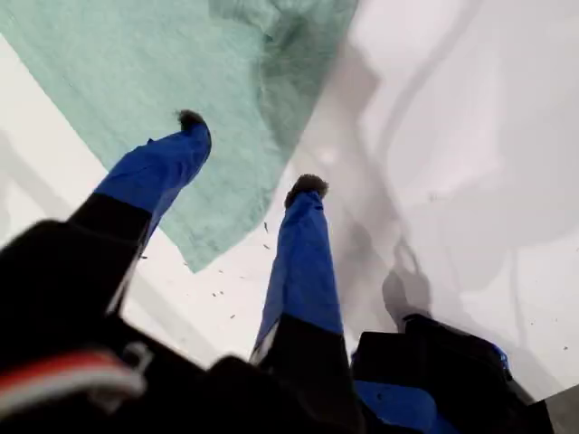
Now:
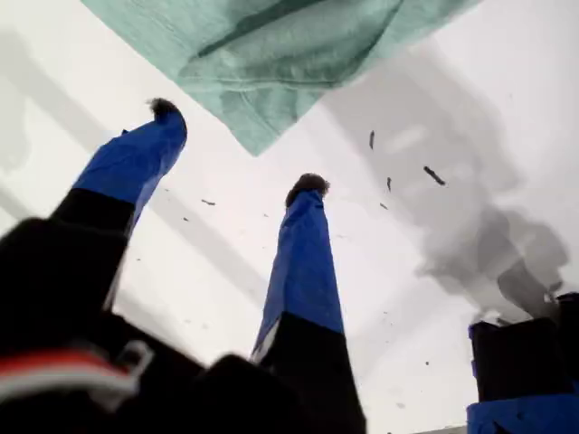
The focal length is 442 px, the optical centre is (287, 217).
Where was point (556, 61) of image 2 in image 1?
[342, 124]
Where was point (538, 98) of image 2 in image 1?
[339, 149]
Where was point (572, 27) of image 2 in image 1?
[345, 102]
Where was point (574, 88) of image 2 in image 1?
[358, 141]
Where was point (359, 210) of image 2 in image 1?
[246, 244]
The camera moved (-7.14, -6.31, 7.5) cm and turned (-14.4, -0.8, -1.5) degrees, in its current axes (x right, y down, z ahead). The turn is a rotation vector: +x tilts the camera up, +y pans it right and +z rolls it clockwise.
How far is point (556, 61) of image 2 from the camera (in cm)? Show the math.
Same point in image 1: (342, 124)
Lens distortion: small
Without the rotation = (342, 124) rotated by (14.4, 0.8, 1.5) degrees = (358, 0)
Shift in x = 358 - 556 = -198 px
Pixels from centre = 358 - 287 = 71 px
Depth = (focal length × move right - pixels from centre × move ahead) / shift = (442 × (-7.14) - 71 × 7.5) / (-198) = (-3155.88 - 532.5) / (-198) = -3688.38 / (-198) = 18.6 cm
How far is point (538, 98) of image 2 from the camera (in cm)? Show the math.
Same point in image 1: (339, 149)
Lens distortion: small
Without the rotation = (339, 149) rotated by (14.4, 0.8, 1.5) degrees = (353, 29)
Shift in x = 353 - 538 = -185 px
Pixels from centre = 353 - 287 = 66 px
Depth = (focal length × move right - pixels from centre × move ahead) / shift = (442 × (-7.14) - 66 × 7.5) / (-185) = (-3155.88 - 495) / (-185) = -3650.88 / (-185) = 19.7 cm
